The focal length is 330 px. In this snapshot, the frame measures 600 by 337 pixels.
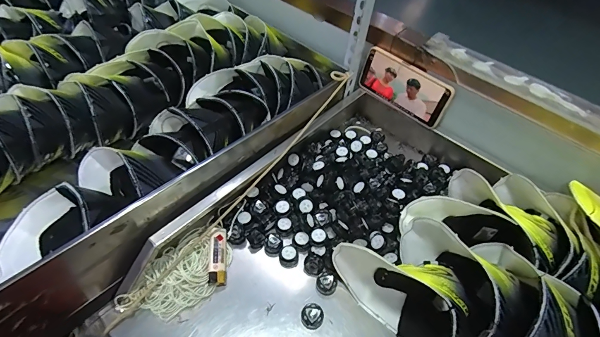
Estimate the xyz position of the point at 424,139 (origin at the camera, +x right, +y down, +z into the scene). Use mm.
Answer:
(232, -54, 616)

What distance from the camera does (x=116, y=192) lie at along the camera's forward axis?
47.0 centimetres

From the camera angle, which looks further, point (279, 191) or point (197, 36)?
point (197, 36)

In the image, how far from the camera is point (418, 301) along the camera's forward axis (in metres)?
0.423

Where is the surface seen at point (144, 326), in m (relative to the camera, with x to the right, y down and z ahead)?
(-0.191, 0.195, 0.408)

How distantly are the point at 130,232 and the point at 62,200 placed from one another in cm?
12.1

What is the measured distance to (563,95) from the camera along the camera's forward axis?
0.461m

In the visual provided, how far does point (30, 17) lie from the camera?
639mm

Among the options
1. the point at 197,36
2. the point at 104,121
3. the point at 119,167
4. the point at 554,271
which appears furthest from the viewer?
the point at 197,36

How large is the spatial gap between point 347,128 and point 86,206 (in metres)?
0.442

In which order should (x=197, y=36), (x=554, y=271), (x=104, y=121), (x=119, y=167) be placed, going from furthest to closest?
(x=197, y=36), (x=104, y=121), (x=119, y=167), (x=554, y=271)

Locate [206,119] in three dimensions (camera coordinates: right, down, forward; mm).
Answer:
(-135, -72, 479)

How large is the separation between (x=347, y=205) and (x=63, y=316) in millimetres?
384

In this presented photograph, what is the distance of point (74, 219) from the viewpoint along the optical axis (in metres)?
0.450

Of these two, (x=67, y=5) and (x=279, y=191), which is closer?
(x=279, y=191)

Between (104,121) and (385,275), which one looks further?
(104,121)

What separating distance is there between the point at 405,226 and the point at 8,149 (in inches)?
22.22

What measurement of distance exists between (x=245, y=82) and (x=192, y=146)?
0.636 feet

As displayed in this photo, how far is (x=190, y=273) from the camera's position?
433 mm

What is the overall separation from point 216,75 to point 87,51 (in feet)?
0.779

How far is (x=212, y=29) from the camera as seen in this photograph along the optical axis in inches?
25.63

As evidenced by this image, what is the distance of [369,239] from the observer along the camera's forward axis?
18.15 inches

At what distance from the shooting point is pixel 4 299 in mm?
324
